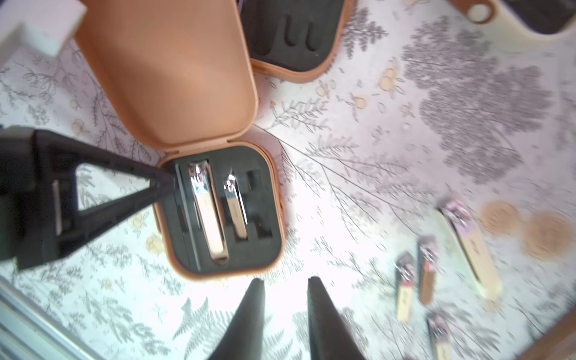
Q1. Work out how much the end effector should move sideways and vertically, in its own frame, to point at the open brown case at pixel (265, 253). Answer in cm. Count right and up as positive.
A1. [-1.8, -4.6]

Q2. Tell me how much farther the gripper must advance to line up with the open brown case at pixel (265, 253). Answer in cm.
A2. 6.8

